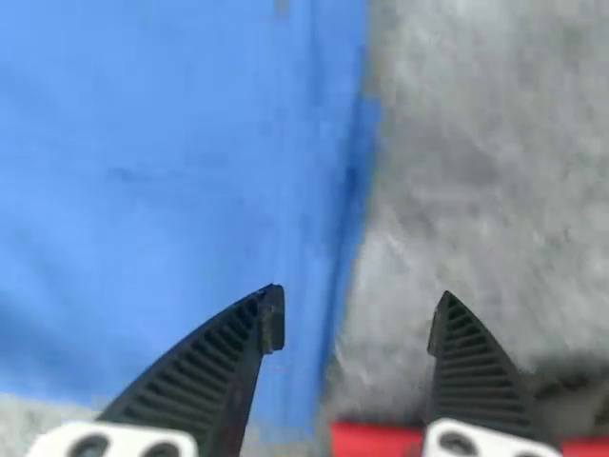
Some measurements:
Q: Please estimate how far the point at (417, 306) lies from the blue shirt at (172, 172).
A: 10.4 cm
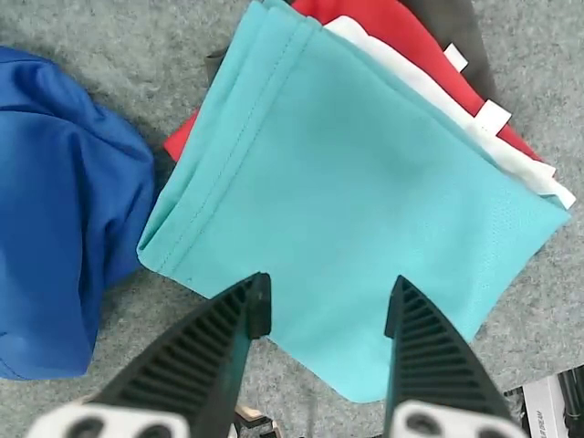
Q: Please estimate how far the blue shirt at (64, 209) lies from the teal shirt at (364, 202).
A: 14.2 cm
